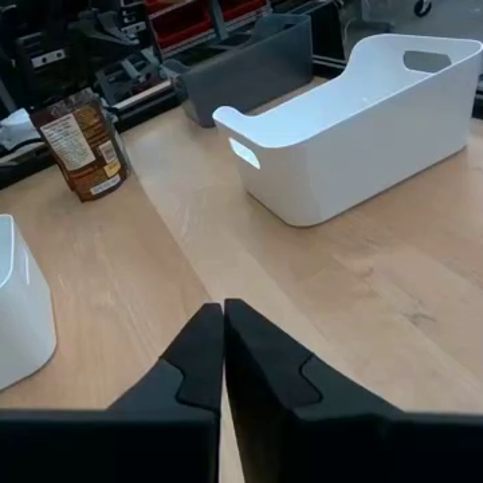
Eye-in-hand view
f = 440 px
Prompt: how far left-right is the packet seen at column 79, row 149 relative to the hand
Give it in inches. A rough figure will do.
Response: Close to 5 inches to the left.

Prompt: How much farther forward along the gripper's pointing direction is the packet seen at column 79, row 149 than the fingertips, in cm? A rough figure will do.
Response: 43 centimetres ahead.

